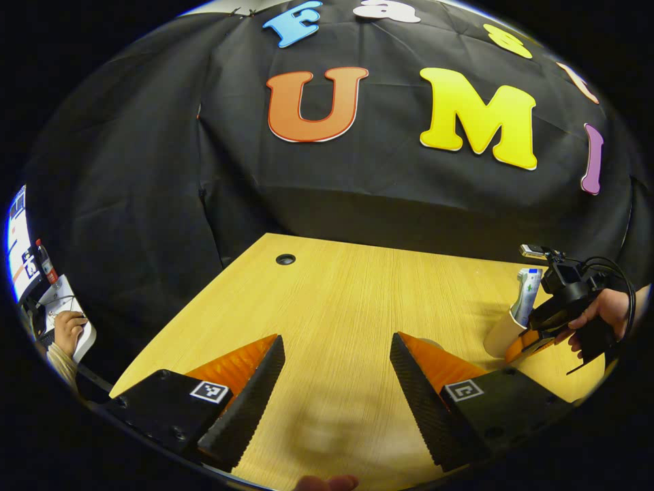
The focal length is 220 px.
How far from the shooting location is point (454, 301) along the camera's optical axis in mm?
387

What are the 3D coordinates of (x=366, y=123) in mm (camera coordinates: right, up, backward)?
(93, 344, -458)

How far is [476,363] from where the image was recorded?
24.4 centimetres

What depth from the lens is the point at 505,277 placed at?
0.445m

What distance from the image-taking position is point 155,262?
1.732ft

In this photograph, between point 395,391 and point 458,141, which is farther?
point 458,141

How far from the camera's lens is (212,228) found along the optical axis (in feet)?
2.257

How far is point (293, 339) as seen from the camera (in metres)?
0.316

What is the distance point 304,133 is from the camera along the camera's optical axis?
0.504 metres

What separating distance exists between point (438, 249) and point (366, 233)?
216mm

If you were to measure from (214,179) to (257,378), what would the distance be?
0.686m

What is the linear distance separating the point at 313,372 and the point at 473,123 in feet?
2.241

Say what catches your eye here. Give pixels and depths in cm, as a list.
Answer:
- cup (500,334): 23.8 cm

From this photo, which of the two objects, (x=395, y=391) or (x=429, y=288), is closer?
(x=395, y=391)

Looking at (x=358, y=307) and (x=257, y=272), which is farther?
(x=257, y=272)

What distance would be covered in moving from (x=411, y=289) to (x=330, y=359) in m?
0.246

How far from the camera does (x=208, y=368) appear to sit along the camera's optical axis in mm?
88

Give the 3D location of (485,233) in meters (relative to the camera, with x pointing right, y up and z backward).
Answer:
(0.447, 0.043, -0.500)
